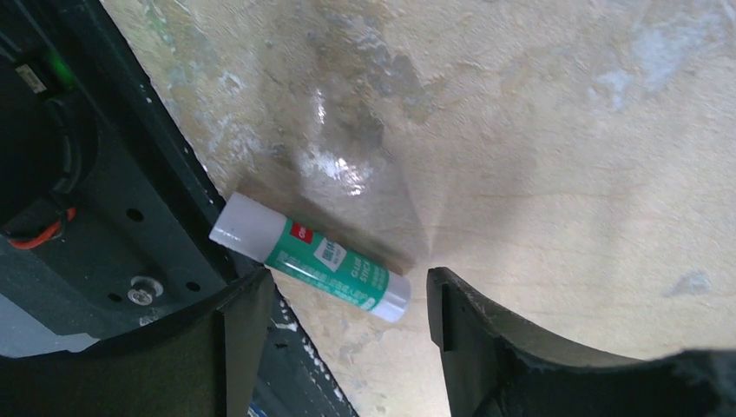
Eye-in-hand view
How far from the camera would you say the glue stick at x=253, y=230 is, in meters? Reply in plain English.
Relative to the camera, the glue stick at x=253, y=230 sits at a depth of 0.132 m.
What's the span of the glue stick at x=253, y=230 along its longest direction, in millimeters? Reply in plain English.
The maximum extent of the glue stick at x=253, y=230 is roughly 80 mm.
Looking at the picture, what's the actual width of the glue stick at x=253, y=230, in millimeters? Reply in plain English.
The width of the glue stick at x=253, y=230 is 18 mm.
